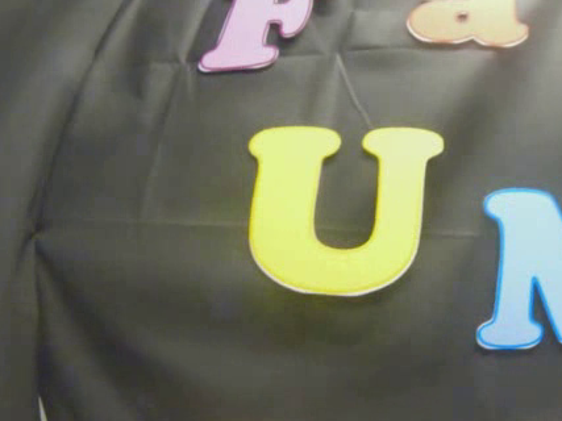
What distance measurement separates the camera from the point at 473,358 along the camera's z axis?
0.617 meters

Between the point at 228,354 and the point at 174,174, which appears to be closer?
the point at 228,354

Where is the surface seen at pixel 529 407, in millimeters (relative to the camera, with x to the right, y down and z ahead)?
(408, 392, 559)

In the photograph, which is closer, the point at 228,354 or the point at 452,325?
the point at 452,325

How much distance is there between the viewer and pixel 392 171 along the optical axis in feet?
2.365

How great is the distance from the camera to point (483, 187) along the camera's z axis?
67.3 cm

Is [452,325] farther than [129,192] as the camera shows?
No

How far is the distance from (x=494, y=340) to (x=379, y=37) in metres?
0.721

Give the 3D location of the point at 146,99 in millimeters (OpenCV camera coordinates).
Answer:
(-326, -286, 914)

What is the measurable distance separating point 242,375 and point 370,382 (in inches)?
9.20

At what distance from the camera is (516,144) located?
26.42 inches

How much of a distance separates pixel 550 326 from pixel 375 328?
0.310 metres

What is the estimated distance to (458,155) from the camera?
2.303 ft

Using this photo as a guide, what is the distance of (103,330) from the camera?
0.793 meters

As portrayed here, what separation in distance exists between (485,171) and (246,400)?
644 mm

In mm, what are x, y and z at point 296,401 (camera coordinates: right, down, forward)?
(7, 380, 682)

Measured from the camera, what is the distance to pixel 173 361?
2.474 ft

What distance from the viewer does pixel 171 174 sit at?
84.5 centimetres

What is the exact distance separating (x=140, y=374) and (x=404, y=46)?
91.4cm

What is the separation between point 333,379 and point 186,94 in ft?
2.362

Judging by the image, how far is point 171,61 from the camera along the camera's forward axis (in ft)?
3.058
